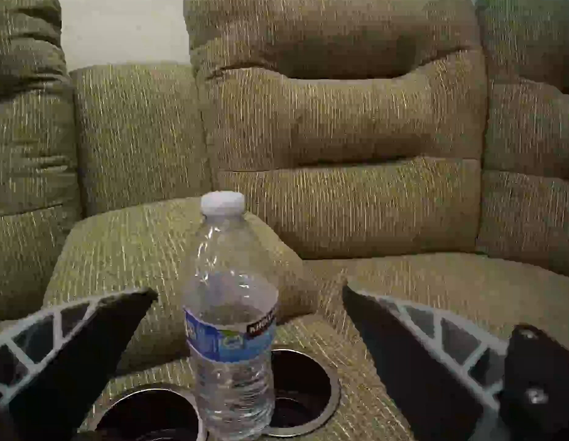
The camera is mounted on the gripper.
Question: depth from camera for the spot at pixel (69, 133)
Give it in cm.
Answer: 52.3

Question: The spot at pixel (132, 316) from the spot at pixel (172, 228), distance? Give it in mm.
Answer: 344

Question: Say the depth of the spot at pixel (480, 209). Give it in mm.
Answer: 702

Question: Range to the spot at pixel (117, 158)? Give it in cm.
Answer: 59.7

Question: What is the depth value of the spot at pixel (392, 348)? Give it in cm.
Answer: 8.7

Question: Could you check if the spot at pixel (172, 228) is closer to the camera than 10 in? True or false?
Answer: false

